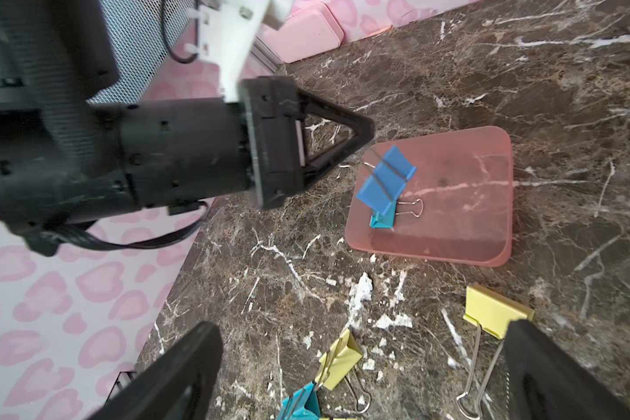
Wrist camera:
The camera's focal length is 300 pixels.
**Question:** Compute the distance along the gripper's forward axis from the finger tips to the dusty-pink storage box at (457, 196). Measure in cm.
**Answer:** 23 cm

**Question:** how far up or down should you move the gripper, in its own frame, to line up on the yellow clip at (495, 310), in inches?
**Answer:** down: 5 in

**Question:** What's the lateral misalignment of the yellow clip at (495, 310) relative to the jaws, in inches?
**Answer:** right: 5 in

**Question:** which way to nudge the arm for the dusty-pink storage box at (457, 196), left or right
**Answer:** right

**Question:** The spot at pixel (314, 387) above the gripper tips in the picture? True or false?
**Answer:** false

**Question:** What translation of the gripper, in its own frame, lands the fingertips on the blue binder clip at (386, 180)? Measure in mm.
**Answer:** right: 23 mm, down: 37 mm and forward: 167 mm

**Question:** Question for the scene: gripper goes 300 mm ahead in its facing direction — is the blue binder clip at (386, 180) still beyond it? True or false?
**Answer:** false

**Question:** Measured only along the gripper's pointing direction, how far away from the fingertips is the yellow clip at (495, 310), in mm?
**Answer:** 115 mm

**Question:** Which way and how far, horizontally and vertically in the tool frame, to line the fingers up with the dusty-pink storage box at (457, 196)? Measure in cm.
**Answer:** right: 11 cm and down: 9 cm

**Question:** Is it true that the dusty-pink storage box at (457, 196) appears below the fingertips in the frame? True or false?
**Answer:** false

